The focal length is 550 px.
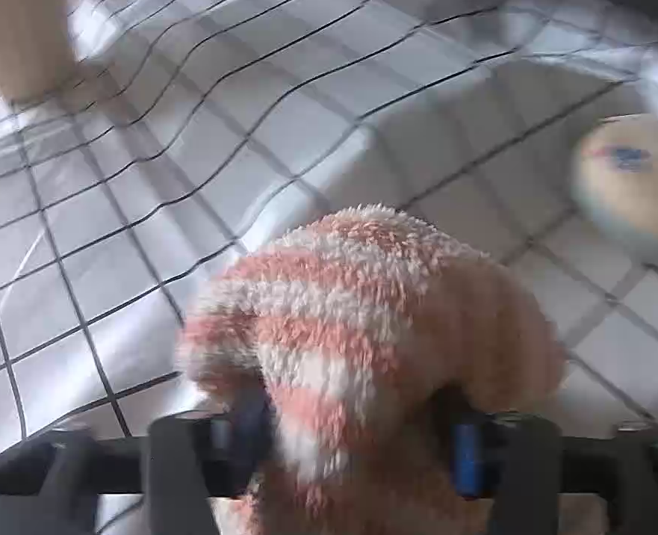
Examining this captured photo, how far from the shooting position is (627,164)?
244 millimetres

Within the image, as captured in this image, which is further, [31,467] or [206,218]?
[206,218]

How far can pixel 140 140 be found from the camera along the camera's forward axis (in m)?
0.327

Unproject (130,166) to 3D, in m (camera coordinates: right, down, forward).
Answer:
(-0.117, -0.059, 0.312)

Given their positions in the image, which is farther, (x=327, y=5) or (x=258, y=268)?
(x=327, y=5)

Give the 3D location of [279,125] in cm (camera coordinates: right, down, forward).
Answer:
(-2.6, -7.5, 29.3)

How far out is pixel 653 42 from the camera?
31.7cm

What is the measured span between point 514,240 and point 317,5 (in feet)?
0.746

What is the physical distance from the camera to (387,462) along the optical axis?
0.106 metres

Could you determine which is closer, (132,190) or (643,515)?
(643,515)

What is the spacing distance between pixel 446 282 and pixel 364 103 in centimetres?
17.8

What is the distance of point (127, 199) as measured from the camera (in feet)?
0.955

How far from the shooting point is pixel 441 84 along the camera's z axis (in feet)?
0.901

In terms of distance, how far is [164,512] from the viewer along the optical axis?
0.067m

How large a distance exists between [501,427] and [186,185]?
9.35 inches

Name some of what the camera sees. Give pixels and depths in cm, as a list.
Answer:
- beige pitcher (14,10): 30.3 cm
- fuzzy pink-and-white striped sock (365,331): 11.2 cm

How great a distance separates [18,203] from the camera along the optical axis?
0.299m
